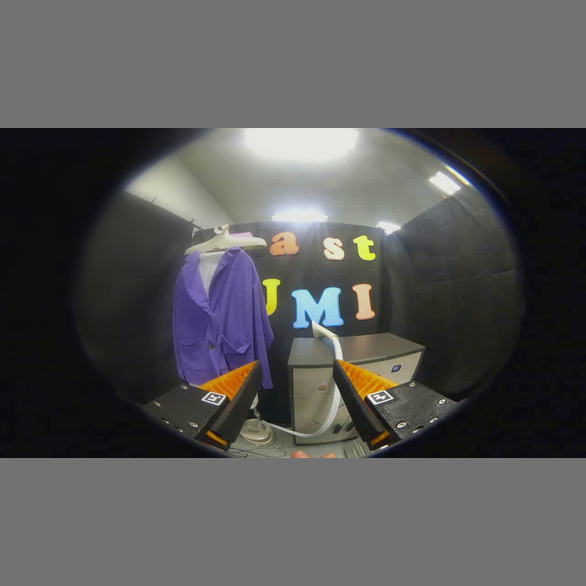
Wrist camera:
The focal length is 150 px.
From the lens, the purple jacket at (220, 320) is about 43 centimeters away.
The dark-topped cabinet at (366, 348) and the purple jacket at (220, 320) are 52 centimeters apart.
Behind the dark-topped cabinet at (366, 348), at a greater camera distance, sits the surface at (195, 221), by 58 centimeters.
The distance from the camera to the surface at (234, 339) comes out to 44 centimeters.
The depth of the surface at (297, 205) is 229 centimeters.
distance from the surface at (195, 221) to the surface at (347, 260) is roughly 155 centimeters
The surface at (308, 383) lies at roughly 42 centimeters from the camera.
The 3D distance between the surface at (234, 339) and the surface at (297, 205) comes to 285 centimeters.
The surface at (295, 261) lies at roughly 105 centimeters from the camera.
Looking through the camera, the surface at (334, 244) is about 110 centimeters away.
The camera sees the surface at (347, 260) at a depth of 108 centimeters.
